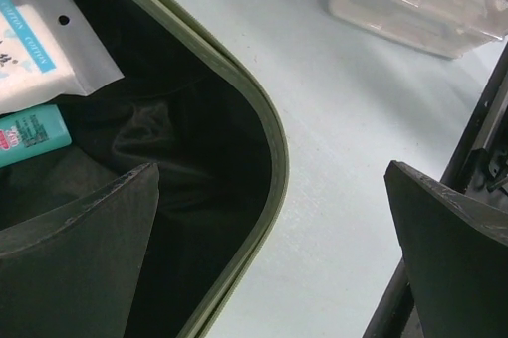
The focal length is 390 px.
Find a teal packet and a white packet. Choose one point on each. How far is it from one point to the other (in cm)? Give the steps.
Teal packet: pixel (11, 139), depth: about 28.2 cm
White packet: pixel (16, 37), depth: about 26.7 cm
Difference across the image: about 7.3 cm
Depth difference = 28.2 - 26.7 = 1.5 cm
Straight-line distance = sqrt(difference across the image^2 + depth difference^2) = sqrt(7.3^2 + 1.5^2) = 7.5 cm
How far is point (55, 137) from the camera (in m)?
0.297
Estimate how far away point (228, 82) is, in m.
0.299
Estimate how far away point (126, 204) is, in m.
0.113
